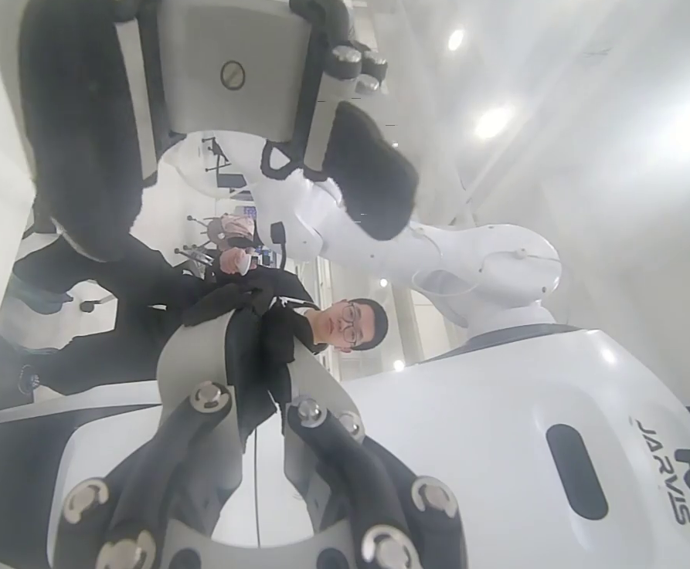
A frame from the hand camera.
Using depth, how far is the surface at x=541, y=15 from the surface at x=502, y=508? 555.5 centimeters
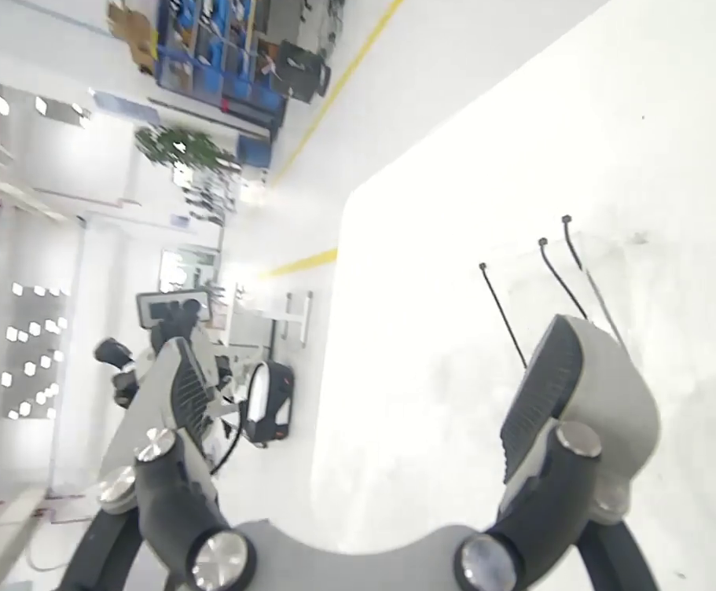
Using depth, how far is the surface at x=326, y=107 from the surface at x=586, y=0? 261.9 centimeters
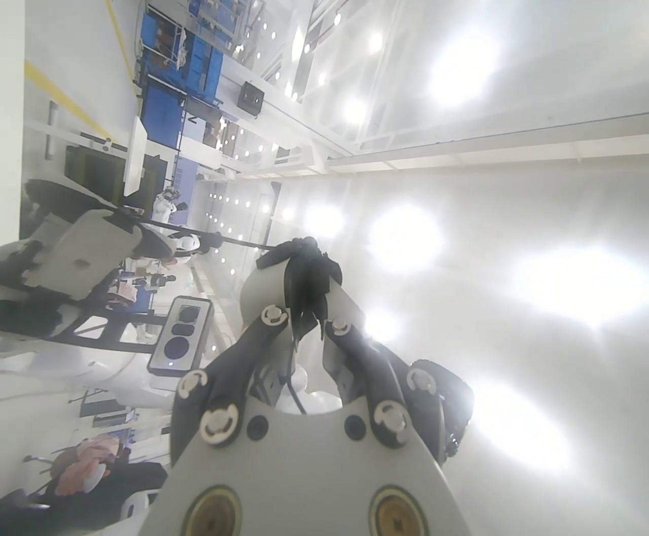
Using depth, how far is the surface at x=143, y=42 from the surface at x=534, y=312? 622.4 centimeters
